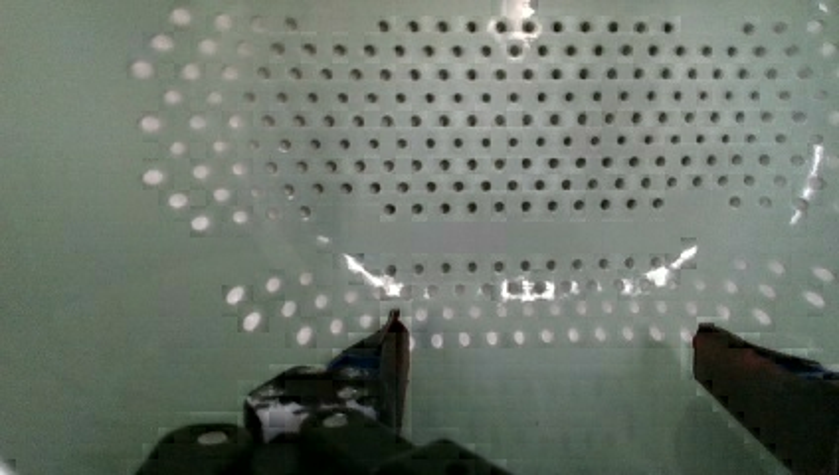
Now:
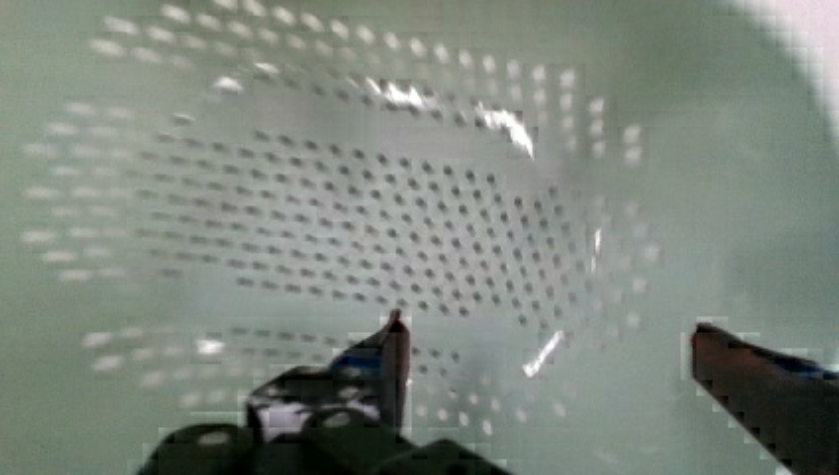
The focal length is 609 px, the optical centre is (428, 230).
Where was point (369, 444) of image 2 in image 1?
on the gripper
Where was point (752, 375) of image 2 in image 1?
on the gripper
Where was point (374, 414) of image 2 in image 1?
on the gripper
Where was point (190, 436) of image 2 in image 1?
on the gripper
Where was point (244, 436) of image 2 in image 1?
on the gripper
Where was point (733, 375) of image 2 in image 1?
on the gripper
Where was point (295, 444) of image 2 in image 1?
on the gripper
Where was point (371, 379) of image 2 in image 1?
on the gripper
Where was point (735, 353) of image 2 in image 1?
on the gripper
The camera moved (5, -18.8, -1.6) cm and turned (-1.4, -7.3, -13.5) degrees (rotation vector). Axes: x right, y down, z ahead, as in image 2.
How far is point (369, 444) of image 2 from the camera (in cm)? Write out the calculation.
In image 1: it moves with the camera, so can't triangulate
Depth by eye ≈ 9.6 cm
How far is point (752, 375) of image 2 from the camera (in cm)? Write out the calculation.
In image 1: it moves with the camera, so can't triangulate
Depth by eye ≈ 14.0 cm
